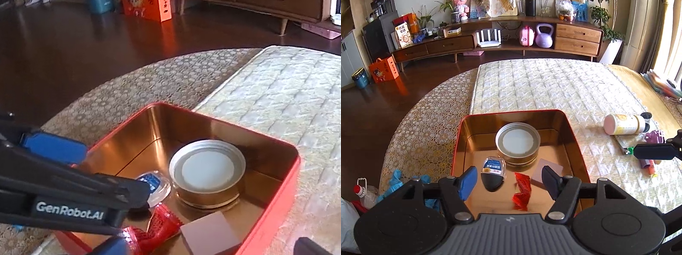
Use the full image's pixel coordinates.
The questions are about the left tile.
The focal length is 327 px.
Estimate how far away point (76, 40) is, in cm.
211.9
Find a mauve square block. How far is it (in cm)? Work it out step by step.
Location: (212, 239)
Edge pixels: (187, 250), (232, 230)
Apparent size = √((232 - 187)² + (250 - 230)²) = 49 px
Physical size ≈ 4.2 cm
Distance = focal length · physical size / apparent size = 327 · 4.2 / 49 = 28.0 cm
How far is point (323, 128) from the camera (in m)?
0.407
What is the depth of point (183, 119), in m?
0.355
